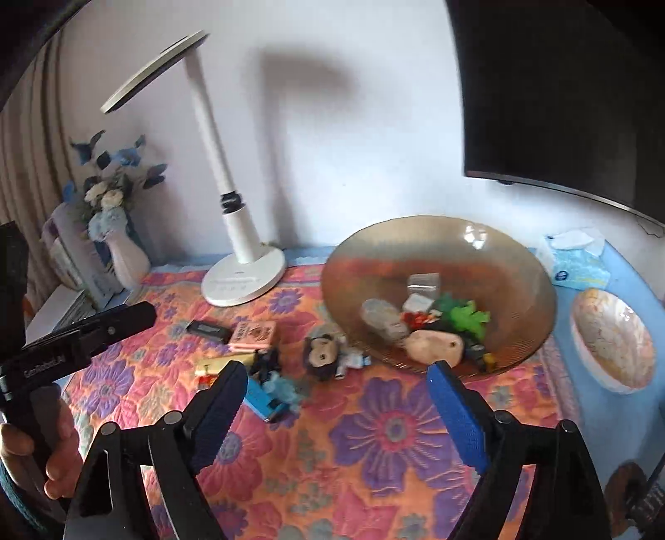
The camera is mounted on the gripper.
Which is closer to where the photo was taken from, point (521, 189) or point (175, 169)? point (521, 189)
Point (513, 163) vs point (138, 284): is the first one farther from the camera? Return a boolean. false
point (275, 119) further than 200 millimetres from cam
Return a boolean. true
depth from camera for point (370, 238)
Use millimeters. No need to be exact. Number only. 350
Point (138, 284) to point (513, 163), how far in millimeters? No need to be exact. Number only. 737
How far is it from point (176, 428) over to point (370, 238) in millimeters? No need to be exact. Number only. 328
So how far away from us is point (176, 428) in this picture in millimeters? No need to be exact. Number only. 62
What is the true 3D distance from point (521, 189) to point (175, 169) in millimeters? No need to be exact. Number only. 682
